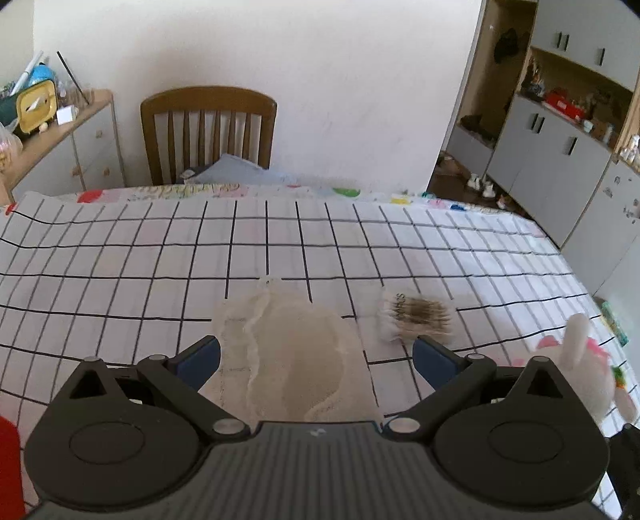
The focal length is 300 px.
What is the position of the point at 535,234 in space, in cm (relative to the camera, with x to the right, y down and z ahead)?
(40.0, -5.9, 44.1)

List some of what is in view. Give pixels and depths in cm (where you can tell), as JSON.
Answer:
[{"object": "cream mesh cloth", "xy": [296, 352]}, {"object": "wooden chair", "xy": [208, 99], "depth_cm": 76.1}, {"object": "sideboard", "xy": [60, 132]}]

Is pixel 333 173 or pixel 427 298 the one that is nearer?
pixel 427 298

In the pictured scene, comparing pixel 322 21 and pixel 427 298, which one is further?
pixel 322 21

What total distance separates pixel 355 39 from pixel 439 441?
1.08m

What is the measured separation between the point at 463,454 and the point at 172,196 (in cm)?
40.7

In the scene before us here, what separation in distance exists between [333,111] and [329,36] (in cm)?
28.1

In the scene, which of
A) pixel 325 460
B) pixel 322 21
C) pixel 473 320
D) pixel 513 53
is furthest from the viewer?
pixel 513 53

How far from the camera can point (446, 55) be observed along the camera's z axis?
83.7cm

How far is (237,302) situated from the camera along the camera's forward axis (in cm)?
25.4

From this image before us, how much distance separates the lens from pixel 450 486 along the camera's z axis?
0.130 feet

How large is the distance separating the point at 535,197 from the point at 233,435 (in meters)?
2.44

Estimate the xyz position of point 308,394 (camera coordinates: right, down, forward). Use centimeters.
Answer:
(-0.6, 8.0, 17.7)

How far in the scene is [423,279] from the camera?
31.5 centimetres

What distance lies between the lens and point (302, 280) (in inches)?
11.39

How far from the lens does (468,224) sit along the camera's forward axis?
1.359ft

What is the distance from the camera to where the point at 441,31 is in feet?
2.50

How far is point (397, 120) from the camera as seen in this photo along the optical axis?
102.0 cm
